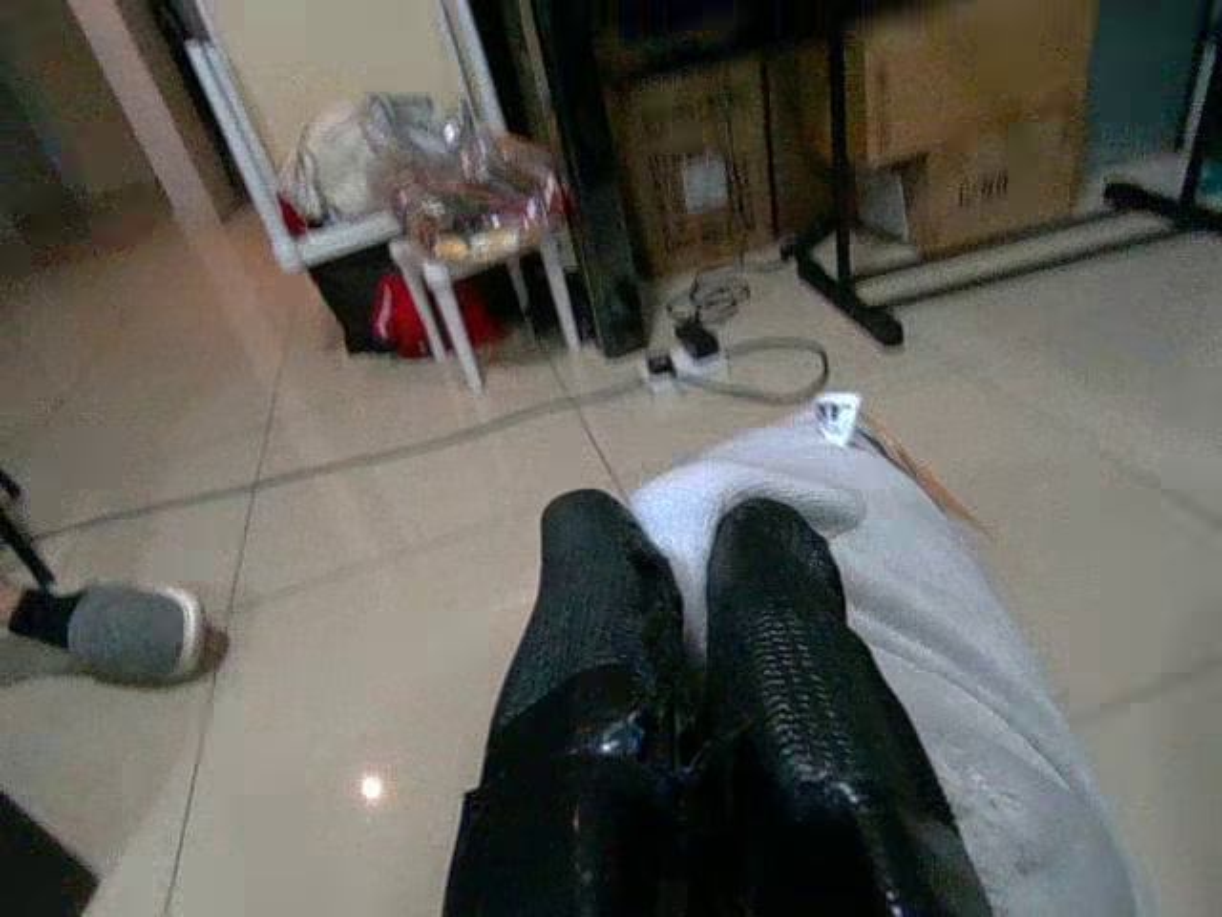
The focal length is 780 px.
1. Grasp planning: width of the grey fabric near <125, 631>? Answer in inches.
Just about 5.8in.
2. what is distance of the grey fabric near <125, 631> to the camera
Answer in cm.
Estimated at 94.0cm.
